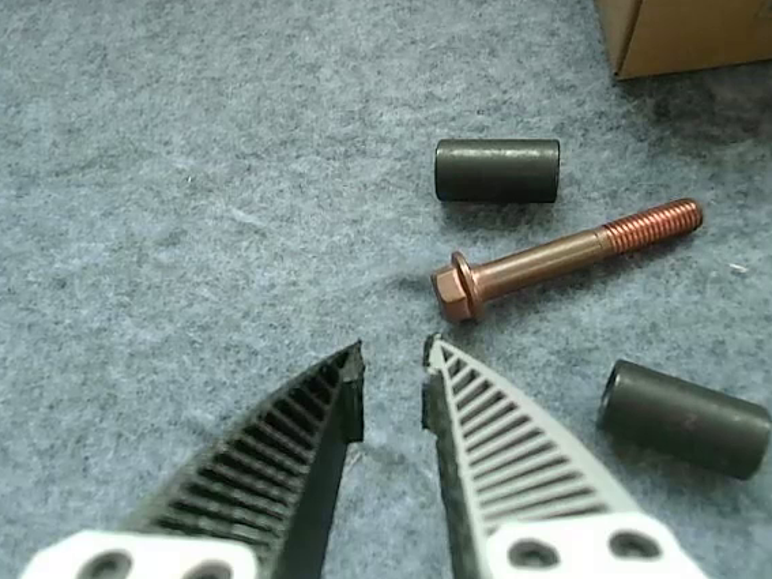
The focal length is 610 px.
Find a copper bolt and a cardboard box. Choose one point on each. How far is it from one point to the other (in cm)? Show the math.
Copper bolt: at (466, 288), depth ≈ 16.0 cm
Cardboard box: at (684, 6), depth ≈ 16.0 cm
Gap in the image plane ≈ 9.2 cm
Depth gap = 16.0 − 16.0 = 0.0 cm
Straight-line distance = √(gap in the image plane² + depth gap²) = √(9.2² + 0.0²) = 9.2 cm
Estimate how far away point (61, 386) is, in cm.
18.5
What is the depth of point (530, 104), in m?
0.193
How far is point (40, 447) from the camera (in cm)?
17.9
